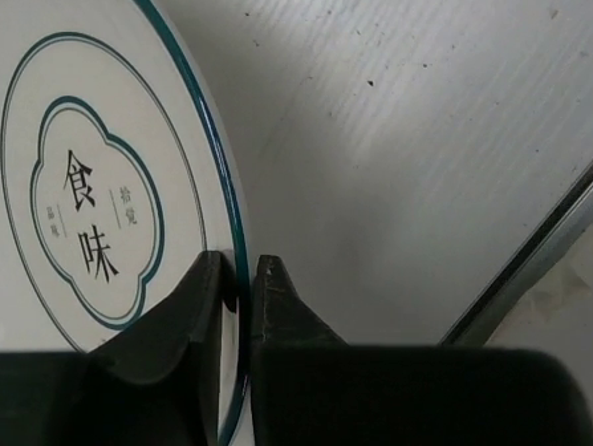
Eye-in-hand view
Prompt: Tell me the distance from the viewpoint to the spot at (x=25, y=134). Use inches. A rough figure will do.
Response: 8 inches

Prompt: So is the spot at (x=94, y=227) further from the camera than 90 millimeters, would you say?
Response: yep

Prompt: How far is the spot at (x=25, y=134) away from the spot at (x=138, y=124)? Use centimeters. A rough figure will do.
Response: 6 centimeters

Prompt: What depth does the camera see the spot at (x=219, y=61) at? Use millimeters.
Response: 188 millimeters

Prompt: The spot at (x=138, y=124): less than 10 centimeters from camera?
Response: nope

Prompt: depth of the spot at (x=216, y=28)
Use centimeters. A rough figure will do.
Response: 19 centimeters

